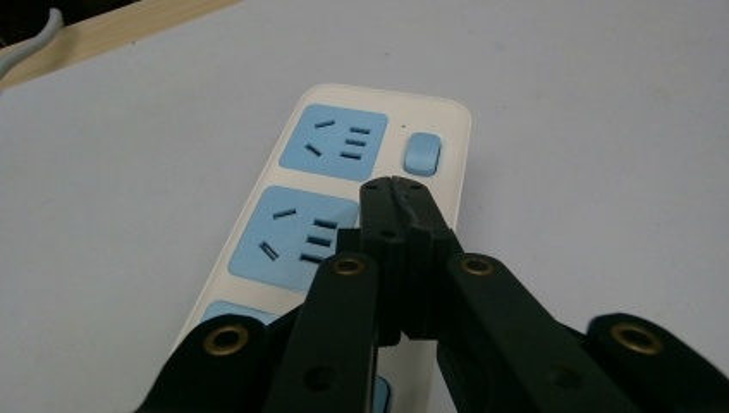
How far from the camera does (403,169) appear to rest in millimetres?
129

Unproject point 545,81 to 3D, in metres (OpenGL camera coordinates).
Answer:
(0.092, 0.064, -0.190)

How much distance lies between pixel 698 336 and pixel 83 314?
0.216m

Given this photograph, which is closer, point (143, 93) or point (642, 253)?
point (642, 253)

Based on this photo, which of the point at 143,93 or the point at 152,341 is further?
the point at 143,93

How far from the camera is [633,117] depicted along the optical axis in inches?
6.81

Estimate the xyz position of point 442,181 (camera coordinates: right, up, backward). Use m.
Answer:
(0.026, 0.009, -0.126)

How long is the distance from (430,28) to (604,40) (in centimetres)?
9.5

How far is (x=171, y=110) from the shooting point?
19.7 centimetres

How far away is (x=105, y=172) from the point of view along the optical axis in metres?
0.177

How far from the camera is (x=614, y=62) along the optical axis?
0.194 meters

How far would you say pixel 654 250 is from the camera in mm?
138

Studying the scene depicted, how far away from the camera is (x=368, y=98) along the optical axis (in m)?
0.150

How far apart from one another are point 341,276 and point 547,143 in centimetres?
13.7

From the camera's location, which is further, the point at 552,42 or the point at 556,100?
the point at 552,42

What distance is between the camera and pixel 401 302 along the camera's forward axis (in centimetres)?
8.0

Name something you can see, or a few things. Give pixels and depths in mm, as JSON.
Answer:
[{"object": "blue switch", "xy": [422, 154], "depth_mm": 130}, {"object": "white power strip", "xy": [344, 207], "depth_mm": 122}]

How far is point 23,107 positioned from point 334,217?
21.1cm
